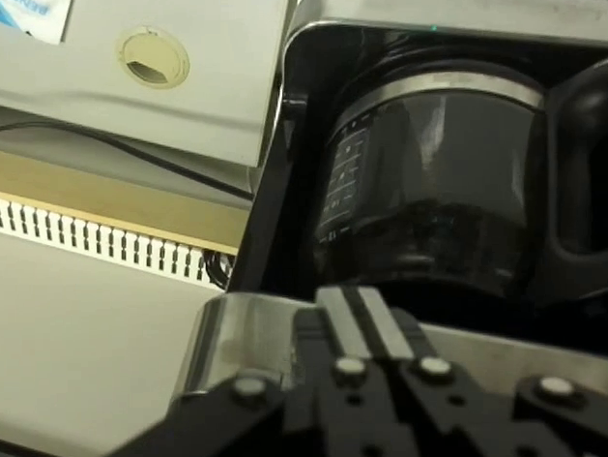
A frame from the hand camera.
Point to the dark carafe. (Use 'none' if it's out of view.) (423, 182)
How far away does the point at (446, 5) sit from the point where this was shot? [centimetres] 41.3cm
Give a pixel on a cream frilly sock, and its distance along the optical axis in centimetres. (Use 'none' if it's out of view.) none
Judging from the image, how far is the point at (557, 360) from the point at (310, 65)? [centimetres] 23.9cm
